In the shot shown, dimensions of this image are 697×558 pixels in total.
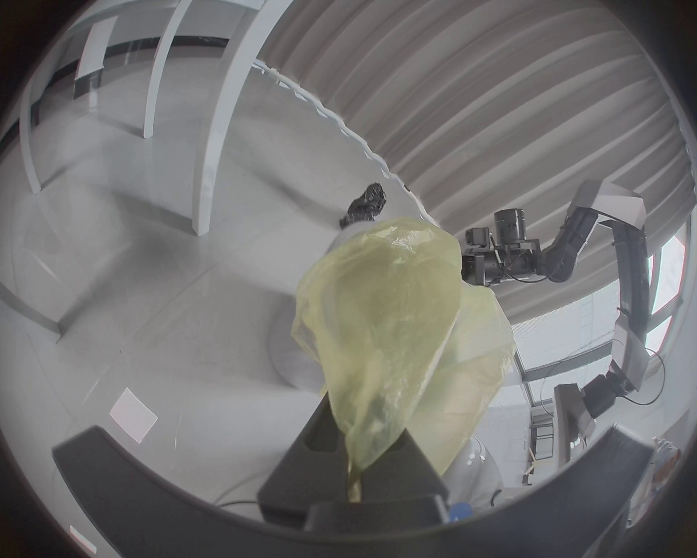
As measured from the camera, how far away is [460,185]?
972 mm

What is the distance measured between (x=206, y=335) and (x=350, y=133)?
1.31 meters

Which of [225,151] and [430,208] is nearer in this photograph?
[225,151]

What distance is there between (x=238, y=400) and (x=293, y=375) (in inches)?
4.27

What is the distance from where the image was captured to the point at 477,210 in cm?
101.5

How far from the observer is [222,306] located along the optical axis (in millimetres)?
291

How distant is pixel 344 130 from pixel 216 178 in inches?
39.60

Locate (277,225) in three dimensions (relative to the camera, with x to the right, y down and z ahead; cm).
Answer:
(-17.2, -13.1, 43.4)

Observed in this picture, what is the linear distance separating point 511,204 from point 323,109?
1.33 m

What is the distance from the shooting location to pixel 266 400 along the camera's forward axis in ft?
0.90

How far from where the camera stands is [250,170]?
0.44 m

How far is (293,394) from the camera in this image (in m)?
0.30

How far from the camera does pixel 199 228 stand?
286 millimetres

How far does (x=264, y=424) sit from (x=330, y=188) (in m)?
0.69

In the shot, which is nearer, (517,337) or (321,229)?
(321,229)

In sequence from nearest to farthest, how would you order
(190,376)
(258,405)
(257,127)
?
(190,376) → (258,405) → (257,127)

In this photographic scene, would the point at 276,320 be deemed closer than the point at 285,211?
Yes

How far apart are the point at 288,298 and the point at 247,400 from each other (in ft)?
0.69

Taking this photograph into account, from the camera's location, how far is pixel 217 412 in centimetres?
21.7

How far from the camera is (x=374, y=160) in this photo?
3.511ft

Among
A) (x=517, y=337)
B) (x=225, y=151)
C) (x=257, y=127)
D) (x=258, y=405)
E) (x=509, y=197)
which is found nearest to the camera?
(x=258, y=405)

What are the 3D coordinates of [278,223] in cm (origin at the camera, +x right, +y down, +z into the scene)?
(-17.2, -13.8, 43.7)

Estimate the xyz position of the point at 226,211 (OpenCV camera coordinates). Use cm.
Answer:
(-26.9, -15.0, 35.8)
